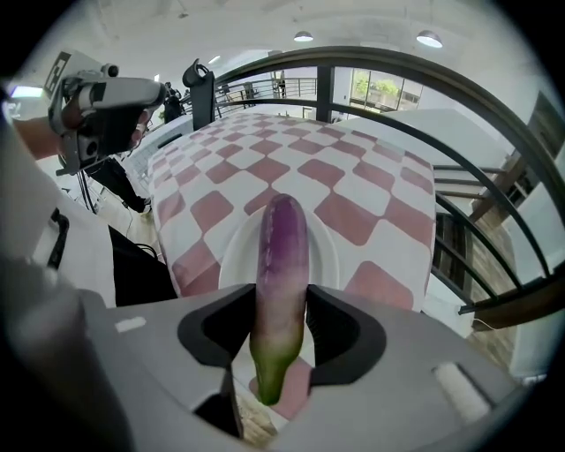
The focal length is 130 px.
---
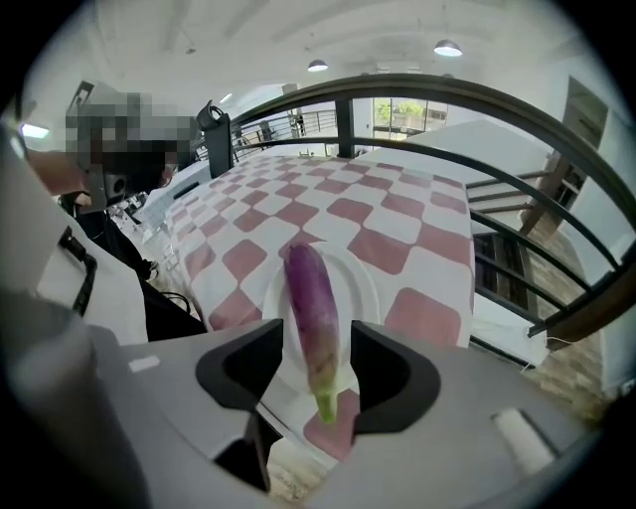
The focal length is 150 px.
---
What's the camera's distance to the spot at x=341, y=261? Approximately 20 cm.
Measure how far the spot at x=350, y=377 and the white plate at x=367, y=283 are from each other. ~10 cm
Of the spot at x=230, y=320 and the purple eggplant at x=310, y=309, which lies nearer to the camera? Should be the purple eggplant at x=310, y=309.
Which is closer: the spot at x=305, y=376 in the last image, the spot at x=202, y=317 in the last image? That would be the spot at x=305, y=376 in the last image.
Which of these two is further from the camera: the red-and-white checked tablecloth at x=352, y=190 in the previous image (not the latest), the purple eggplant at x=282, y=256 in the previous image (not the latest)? The red-and-white checked tablecloth sits farther back.
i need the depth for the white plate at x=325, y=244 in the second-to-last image The depth is 15 cm.
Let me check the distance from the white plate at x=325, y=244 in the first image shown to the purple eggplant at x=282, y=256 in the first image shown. Just about 8 cm.
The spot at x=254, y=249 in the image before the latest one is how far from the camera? Roughly 16 cm.
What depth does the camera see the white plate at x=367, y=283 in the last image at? About 17 cm.
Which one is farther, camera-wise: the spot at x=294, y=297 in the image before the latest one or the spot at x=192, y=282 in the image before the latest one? The spot at x=192, y=282 in the image before the latest one, I'd say.
